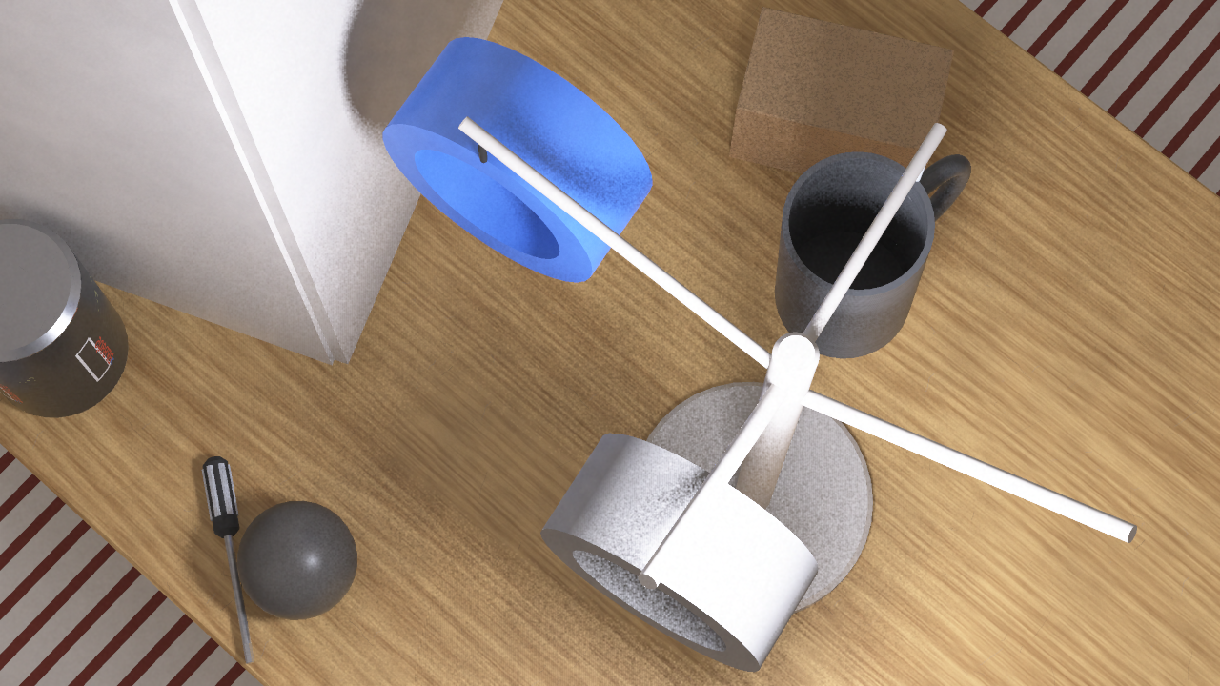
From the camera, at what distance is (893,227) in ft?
3.093

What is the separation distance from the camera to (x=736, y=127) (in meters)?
1.071

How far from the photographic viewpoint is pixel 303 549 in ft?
3.226

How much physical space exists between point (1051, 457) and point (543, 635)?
0.285 meters

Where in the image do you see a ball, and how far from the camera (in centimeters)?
(296,560), 98.2 centimeters

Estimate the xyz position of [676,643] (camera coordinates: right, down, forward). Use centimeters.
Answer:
(3.4, 15.5, 102.9)

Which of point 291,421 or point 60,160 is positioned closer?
point 60,160

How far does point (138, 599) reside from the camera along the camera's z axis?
5.551ft

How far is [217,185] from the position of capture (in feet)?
2.778

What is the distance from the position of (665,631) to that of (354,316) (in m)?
0.275

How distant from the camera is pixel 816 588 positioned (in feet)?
3.360

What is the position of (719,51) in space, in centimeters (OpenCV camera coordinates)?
(6.2, -16.5, 113.1)

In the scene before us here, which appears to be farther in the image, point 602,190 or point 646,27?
point 646,27

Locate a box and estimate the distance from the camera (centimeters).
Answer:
(835, 93), 105.1 centimeters

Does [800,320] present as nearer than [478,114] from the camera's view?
No

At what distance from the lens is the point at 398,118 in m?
0.844

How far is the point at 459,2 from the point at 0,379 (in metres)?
0.303

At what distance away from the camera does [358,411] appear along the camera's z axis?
3.500ft

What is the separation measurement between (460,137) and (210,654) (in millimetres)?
968
